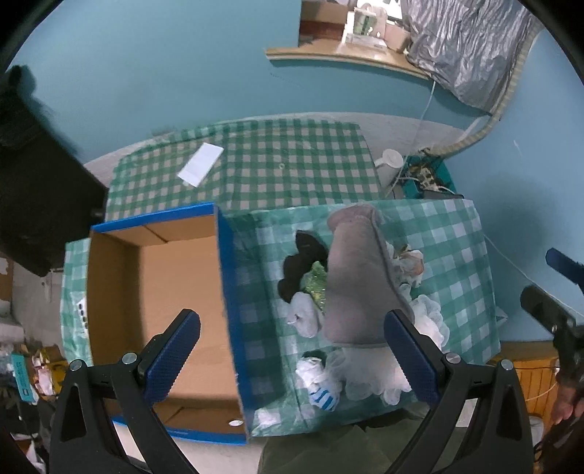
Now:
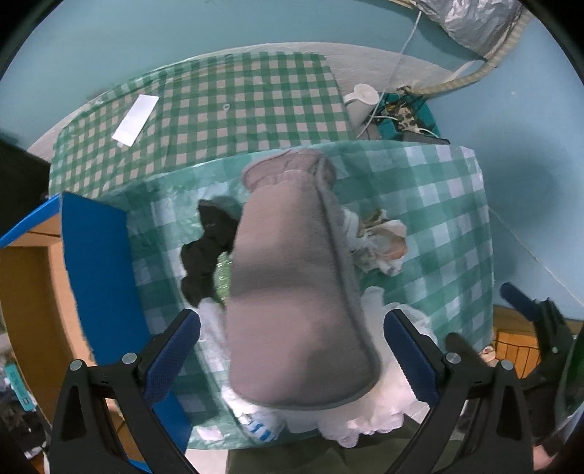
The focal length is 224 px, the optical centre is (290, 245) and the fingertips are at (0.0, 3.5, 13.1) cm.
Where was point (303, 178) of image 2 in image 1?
[365, 221]
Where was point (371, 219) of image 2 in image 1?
[401, 250]
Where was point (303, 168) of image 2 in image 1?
[365, 215]
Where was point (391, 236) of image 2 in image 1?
[414, 259]
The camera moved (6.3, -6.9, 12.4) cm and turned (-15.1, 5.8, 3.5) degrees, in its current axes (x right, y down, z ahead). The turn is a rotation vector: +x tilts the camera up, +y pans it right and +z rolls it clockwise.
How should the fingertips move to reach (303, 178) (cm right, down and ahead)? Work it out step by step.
Same point in image 1: (365, 221)
Lens distortion: too large to triangulate
Depth ≈ 17.6 cm
Right of the camera ≈ 1.0 cm
Down from the camera ≈ -5.5 cm
Offset = (right, down, depth) − fingertips = (1.0, -5.5, 17.6) − (0.0, 3.5, 13.1) = (1.0, -9.0, 4.5) cm
Would closing now pinch that exact spot? no
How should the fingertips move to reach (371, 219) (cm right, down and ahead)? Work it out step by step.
Same point in image 1: (401, 250)
Lens distortion: small
Corrected for the turn = (401, 250) rotated by (15.1, -5.8, -3.5) degrees = (375, 185)
Disparity in y = 185 − 219 = -34 px
Pixels from centre = 185 − 245 = -60 px
Depth = (focal length × move down − pixels from centre × move ahead) ÷ disparity = (224 × (-6.9) − (-60) × 12.4) ÷ (-34) = (-1545.6 − (-744)) ÷ (-34) = -801.6 ÷ (-34) = 23.6 cm
Right of the camera ≈ 9.0 cm
Down from the camera ≈ -2.9 cm
Offset = (right, down, depth) − fingertips = (9.0, -2.9, 23.6) − (0.0, 3.5, 13.1) = (9.0, -6.4, 10.5) cm
Would closing now pinch that exact spot? no
